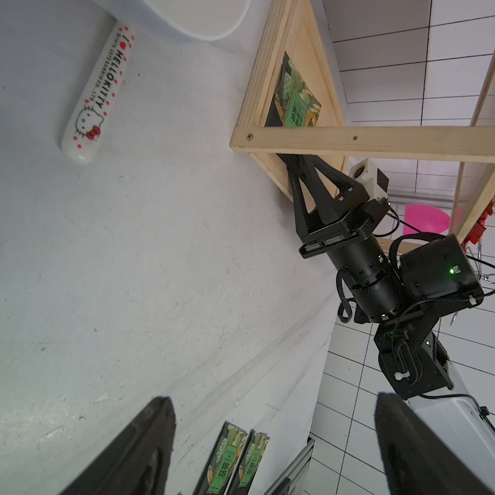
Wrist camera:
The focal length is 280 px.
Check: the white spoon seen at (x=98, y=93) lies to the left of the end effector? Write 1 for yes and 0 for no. 1
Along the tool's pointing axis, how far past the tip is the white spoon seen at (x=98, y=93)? 11.1cm
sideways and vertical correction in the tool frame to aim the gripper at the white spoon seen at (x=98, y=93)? left: 9.3cm; up: 9.1cm
